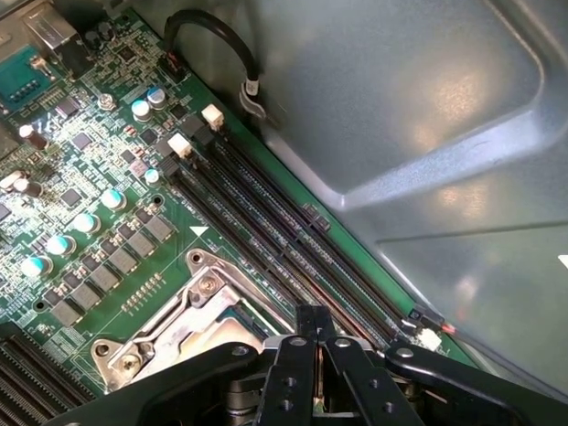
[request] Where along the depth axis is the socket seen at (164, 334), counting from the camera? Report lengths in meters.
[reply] Approximately 0.157 m
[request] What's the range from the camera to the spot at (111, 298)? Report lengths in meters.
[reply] Approximately 0.157 m
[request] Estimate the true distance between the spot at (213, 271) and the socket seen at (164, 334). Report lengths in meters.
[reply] Approximately 0.034 m
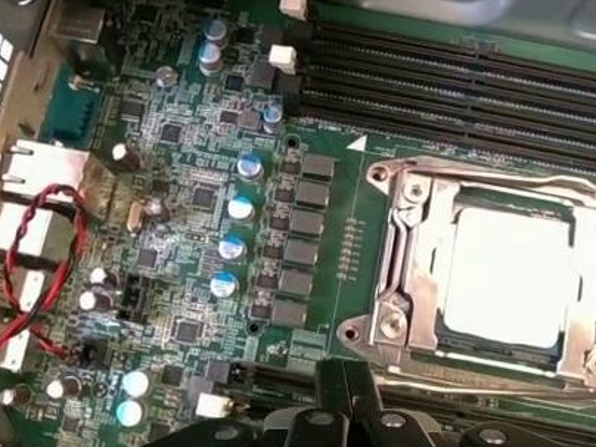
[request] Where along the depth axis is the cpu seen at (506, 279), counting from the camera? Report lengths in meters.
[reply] Approximately 0.191 m
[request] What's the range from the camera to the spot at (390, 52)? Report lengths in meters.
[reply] Approximately 0.211 m
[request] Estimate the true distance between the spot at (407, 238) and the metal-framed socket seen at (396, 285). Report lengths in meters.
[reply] Approximately 0.016 m
